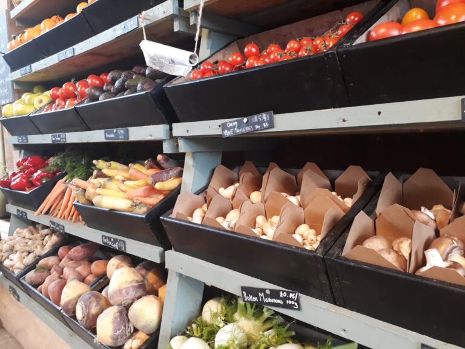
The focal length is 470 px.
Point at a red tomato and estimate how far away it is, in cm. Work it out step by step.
Pixel: (419, 25)
Opposite edges: (402, 29), (436, 23)
Apparent size = sqrt((436 - 402)^2 + (29 - 23)^2) = 35 px
Actual size ≈ 7.4 cm
Depth = focal length * actual size / apparent size = 470 * 7.4 / 35 = 99.4 cm
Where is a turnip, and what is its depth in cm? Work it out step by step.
Pixel: (114, 326)
Opposite edges: (111, 346), (117, 306)
Apparent size = sqrt((117 - 111)^2 + (346 - 306)^2) = 40 px
Actual size ≈ 13.2 cm
Depth = focal length * actual size / apparent size = 470 * 13.2 / 40 = 155.1 cm
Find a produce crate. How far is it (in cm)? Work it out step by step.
Pixel: (267, 252)
Opposite edges: (176, 250), (336, 239)
Apparent size = sqrt((336 - 176)^2 + (250 - 239)^2) = 160 px
Actual size ≈ 39.1 cm
Depth = focal length * actual size / apparent size = 470 * 39.1 / 160 = 114.9 cm
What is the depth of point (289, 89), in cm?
106.5
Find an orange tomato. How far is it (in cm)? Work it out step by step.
Pixel: (415, 16)
Opposite edges: (402, 19), (425, 12)
Apparent size = sqrt((425 - 402)^2 + (19 - 12)^2) = 24 px
Actual size ≈ 5.6 cm
Depth = focal length * actual size / apparent size = 470 * 5.6 / 24 = 109.7 cm
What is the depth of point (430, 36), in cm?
84.3
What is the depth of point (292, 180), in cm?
140.3
